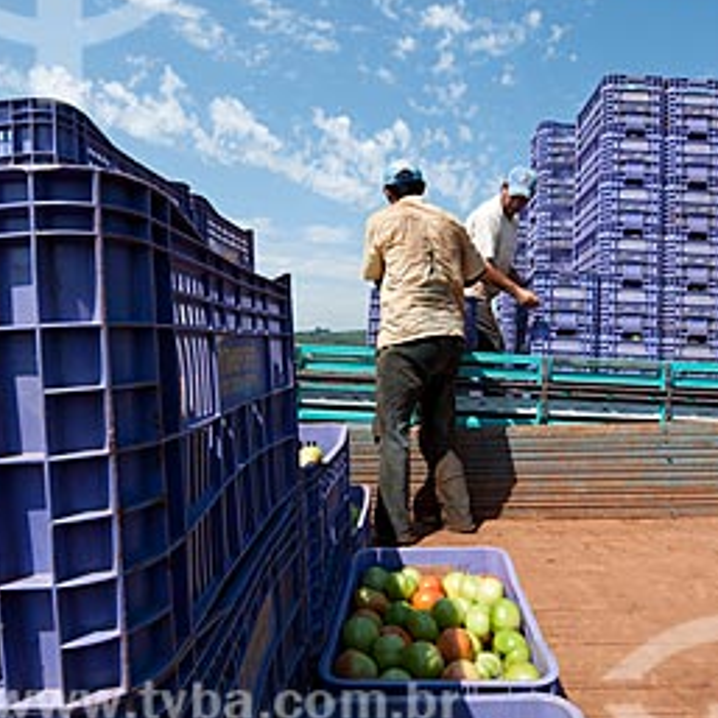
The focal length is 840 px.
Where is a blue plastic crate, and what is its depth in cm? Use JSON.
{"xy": [440, 565], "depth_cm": 128.2}
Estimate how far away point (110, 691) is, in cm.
44.5
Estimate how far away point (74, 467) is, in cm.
44.3
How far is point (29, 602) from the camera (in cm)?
44.1
